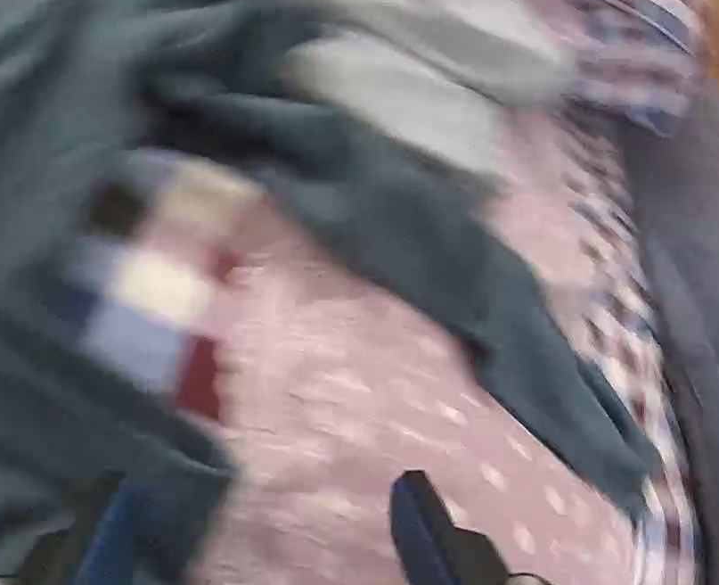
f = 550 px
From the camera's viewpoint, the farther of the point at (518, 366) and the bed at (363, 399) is the point at (518, 366).
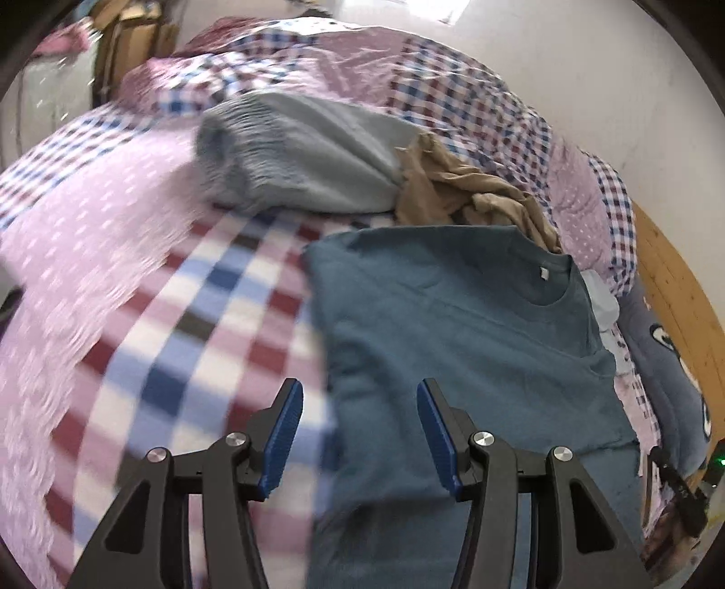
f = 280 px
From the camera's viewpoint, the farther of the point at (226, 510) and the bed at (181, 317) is the bed at (181, 317).
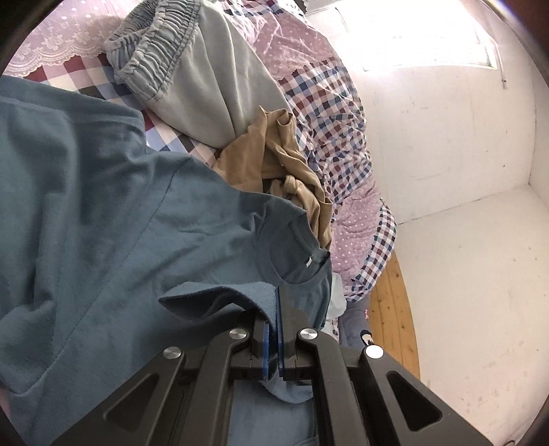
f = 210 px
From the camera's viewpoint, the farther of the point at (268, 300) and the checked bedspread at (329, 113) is the checked bedspread at (329, 113).
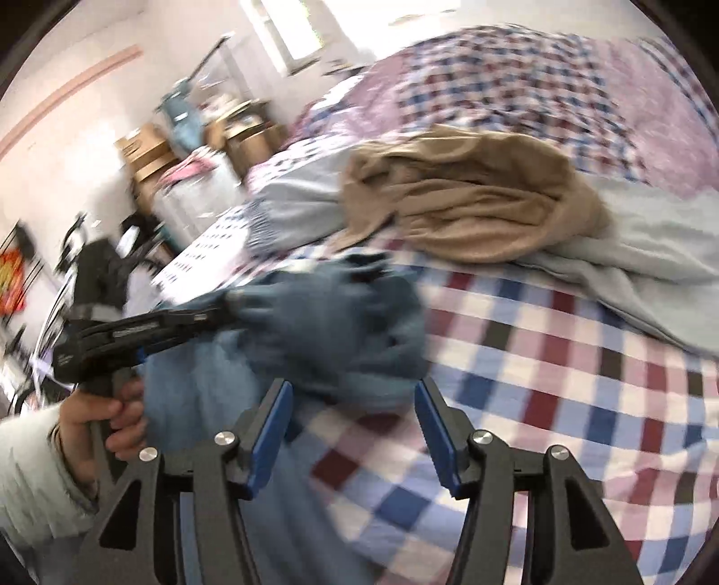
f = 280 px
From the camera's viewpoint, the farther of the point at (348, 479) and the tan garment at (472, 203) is the tan garment at (472, 203).
